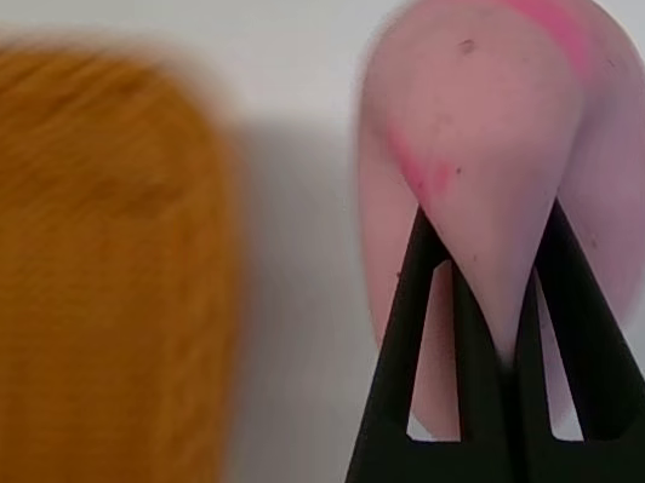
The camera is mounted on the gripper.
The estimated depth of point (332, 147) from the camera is 11.6 in.
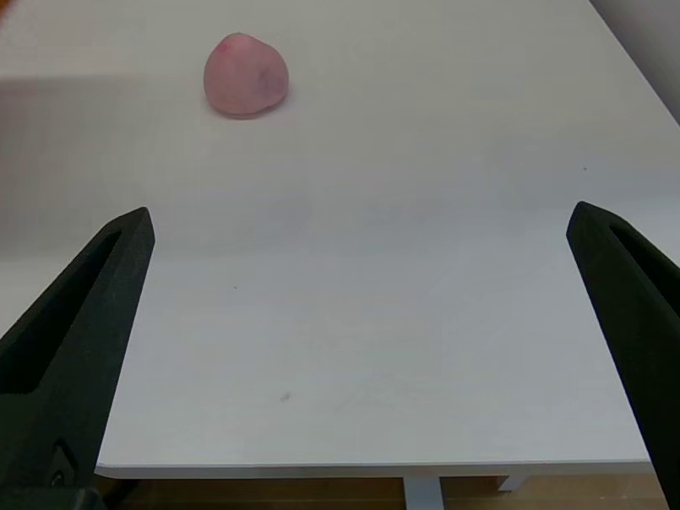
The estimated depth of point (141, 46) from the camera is 19.1 in.
